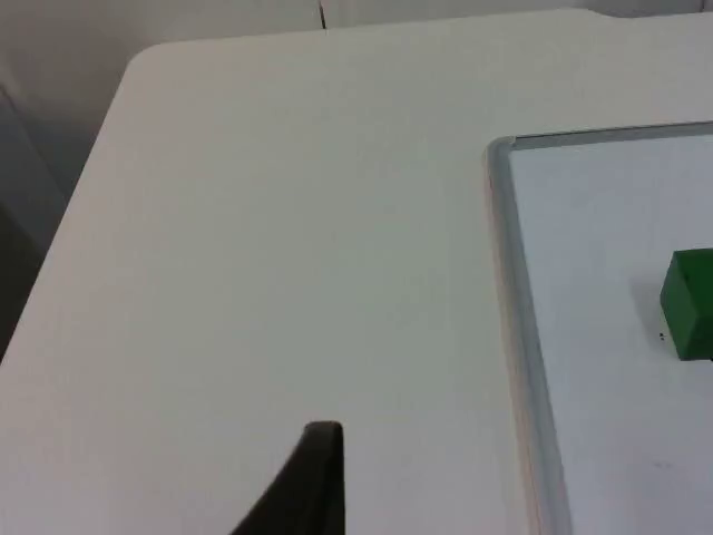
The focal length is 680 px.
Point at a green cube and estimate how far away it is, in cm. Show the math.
Position in the image: (691, 304)
Endpoints: (686, 250), (686, 360)
Apparent size = 360 - 250 = 110 px
True size ≈ 6.8 cm
Distance = focal length * true size / apparent size = 680 * 6.8 / 110 = 42.0 cm
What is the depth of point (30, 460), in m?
0.436
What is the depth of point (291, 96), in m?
0.683
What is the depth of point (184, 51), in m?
0.763
